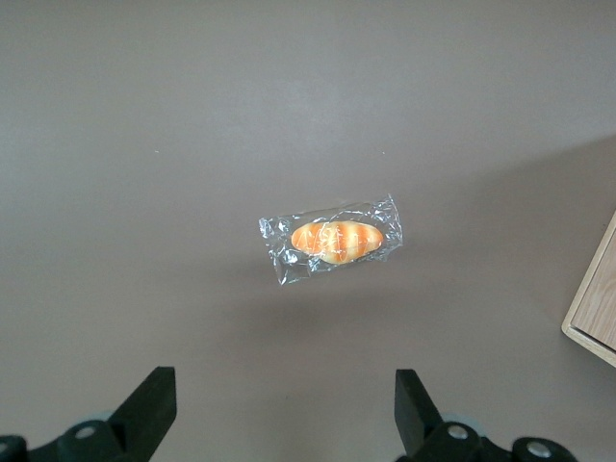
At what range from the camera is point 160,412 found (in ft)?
0.436

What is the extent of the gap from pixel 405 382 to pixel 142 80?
546 millimetres

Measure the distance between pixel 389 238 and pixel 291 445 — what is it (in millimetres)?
370

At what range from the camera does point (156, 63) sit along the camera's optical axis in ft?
1.702

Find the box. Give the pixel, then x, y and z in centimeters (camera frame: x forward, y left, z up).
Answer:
[597,308], at (52.6, -40.6, -10.3)

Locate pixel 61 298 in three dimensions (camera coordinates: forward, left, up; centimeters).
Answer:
(56.6, 38.1, -9.6)

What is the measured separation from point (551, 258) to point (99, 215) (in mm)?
680

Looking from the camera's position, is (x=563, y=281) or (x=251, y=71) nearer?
(x=251, y=71)

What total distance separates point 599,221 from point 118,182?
28.09 inches

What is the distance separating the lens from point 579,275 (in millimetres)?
567

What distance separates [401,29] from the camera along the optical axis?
20.17 inches

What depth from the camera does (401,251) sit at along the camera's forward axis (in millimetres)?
557

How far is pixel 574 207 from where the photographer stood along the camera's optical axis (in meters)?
0.551

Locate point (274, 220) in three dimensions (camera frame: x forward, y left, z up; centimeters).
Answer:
(54.7, 5.2, 2.2)

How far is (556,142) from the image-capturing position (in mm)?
536

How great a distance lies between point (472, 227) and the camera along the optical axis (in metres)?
0.555

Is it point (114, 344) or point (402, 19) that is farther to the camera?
point (114, 344)

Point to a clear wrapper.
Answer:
[332,242]
